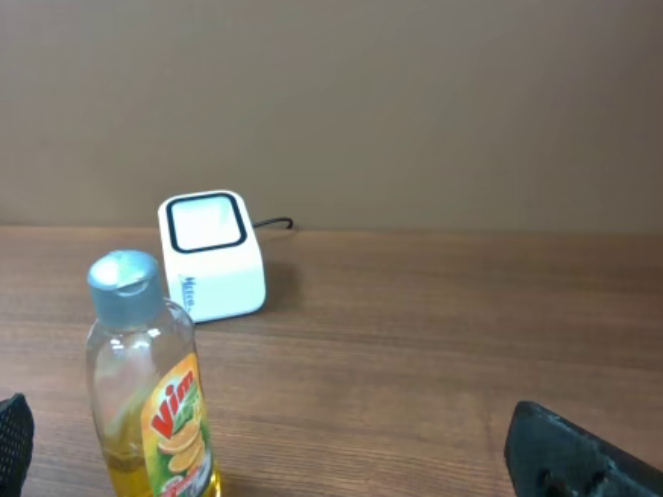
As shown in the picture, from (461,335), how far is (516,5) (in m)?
0.33

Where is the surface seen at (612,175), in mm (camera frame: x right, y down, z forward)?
(308, -82, 586)

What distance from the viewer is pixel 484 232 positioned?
0.62 meters

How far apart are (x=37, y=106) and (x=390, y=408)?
1.871ft

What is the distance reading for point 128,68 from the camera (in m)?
0.57

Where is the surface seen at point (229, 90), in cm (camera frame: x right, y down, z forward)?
(-12.1, -18.8, 57.0)

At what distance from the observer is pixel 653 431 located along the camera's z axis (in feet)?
1.13

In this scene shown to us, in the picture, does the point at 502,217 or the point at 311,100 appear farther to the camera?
the point at 502,217

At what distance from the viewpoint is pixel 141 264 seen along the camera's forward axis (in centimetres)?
21.2

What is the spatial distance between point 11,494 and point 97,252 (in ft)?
1.85

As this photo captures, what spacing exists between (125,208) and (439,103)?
1.400 feet

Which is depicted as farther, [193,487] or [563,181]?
[563,181]

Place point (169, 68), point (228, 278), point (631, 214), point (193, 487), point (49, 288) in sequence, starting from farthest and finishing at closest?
point (631, 214)
point (169, 68)
point (49, 288)
point (228, 278)
point (193, 487)

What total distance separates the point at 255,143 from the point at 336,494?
421 millimetres

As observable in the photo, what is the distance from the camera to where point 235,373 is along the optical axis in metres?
0.39

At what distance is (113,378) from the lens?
21.9 cm

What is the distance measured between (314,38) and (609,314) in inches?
15.60

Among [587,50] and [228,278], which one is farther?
[587,50]

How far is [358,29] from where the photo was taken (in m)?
0.53

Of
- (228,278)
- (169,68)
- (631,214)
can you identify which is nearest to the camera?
(228,278)

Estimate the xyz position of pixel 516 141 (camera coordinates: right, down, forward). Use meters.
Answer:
(0.203, -0.120, 0.576)

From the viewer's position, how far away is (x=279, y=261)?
22.21 inches

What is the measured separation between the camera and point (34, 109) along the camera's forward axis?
0.60 m
